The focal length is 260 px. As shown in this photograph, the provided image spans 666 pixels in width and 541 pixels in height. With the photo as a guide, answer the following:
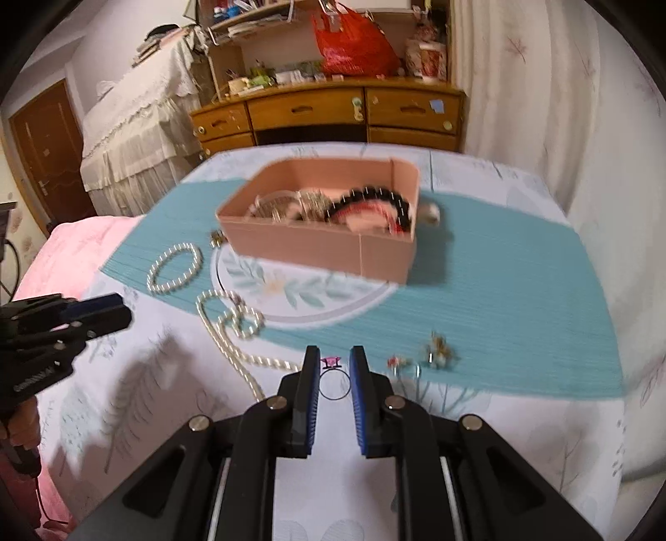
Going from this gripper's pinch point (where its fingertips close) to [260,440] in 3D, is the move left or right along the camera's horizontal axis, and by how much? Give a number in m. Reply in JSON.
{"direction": "left", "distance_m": 0.020}

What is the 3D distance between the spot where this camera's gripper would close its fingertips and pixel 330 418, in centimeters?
4.4

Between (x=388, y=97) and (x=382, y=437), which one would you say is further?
(x=388, y=97)

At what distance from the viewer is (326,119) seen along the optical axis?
814mm

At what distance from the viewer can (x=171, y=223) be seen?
30.9 cm

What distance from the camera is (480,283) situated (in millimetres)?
188

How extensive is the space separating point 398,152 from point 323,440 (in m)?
0.397

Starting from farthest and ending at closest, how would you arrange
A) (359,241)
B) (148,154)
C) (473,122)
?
(148,154), (473,122), (359,241)

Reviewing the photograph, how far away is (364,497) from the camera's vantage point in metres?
0.106

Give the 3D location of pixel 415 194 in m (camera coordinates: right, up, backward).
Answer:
(0.068, 0.077, -0.195)

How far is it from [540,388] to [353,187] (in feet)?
0.892

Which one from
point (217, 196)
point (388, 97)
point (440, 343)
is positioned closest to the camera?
point (440, 343)

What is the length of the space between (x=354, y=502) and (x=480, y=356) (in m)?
0.124

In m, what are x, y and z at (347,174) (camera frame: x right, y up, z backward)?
(0.017, 0.127, -0.268)

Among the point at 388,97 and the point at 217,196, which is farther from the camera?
the point at 388,97

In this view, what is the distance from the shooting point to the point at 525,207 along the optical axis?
24.9 cm

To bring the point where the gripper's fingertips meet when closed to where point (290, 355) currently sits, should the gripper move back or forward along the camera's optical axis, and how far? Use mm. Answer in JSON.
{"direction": "forward", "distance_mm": 40}

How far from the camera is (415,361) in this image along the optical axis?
15.6 cm

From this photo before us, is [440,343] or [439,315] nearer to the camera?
[440,343]

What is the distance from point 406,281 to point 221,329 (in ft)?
0.489

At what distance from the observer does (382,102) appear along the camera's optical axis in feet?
2.329

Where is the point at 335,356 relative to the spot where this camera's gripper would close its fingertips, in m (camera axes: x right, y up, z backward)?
(0.001, -0.009, -0.036)

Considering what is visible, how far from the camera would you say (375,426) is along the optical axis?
67 mm

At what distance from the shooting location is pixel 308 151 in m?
0.393

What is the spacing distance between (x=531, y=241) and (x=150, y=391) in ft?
1.283

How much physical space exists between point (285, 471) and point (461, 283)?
0.615 ft

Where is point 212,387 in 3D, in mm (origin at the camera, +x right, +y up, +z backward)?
(-86, -71, -157)
